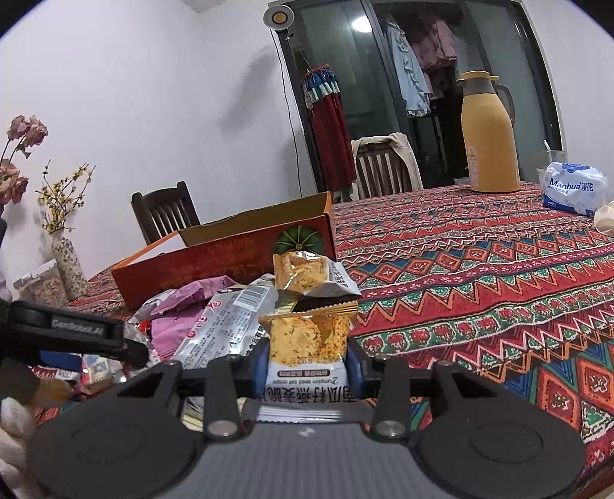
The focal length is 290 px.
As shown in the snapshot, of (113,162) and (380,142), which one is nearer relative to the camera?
(113,162)

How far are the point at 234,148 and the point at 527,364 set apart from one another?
2.186 m

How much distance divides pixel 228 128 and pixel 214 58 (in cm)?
64.5

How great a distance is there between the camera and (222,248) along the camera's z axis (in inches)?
12.81

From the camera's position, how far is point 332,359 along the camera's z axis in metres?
0.123

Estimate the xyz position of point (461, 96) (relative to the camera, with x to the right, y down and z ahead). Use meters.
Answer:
(1.868, -2.210, 2.600)

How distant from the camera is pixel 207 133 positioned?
1.677 metres

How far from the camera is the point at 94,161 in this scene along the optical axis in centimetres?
76.5

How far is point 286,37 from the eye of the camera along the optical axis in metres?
1.369

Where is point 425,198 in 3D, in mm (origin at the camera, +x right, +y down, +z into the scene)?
(282, -189, 627)

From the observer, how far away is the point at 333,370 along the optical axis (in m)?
0.114

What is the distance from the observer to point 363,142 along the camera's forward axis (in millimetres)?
1602

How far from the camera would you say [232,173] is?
2003mm

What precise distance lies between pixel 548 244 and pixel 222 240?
403mm

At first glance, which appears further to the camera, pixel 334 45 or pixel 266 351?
pixel 334 45

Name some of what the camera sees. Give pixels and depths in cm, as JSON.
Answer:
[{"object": "flask", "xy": [489, 134], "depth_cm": 50.6}]

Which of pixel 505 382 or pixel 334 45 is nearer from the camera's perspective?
pixel 505 382

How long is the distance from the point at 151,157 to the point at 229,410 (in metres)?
1.403
